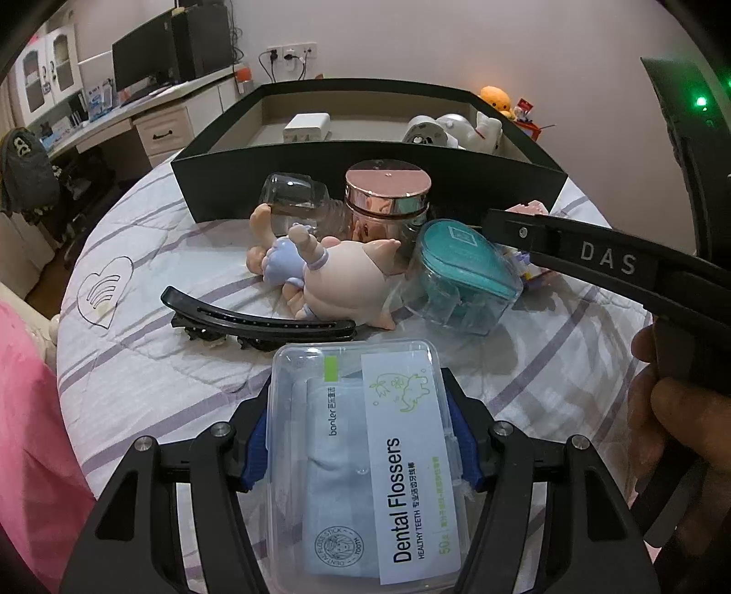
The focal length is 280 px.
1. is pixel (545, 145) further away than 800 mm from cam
yes
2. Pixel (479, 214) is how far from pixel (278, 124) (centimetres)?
~27.4 cm
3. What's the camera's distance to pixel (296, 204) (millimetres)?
~146 mm
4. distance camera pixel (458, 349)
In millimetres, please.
~129 mm
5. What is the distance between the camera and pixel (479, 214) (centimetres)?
~17.9 cm
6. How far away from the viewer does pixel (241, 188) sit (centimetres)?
~16.2 cm
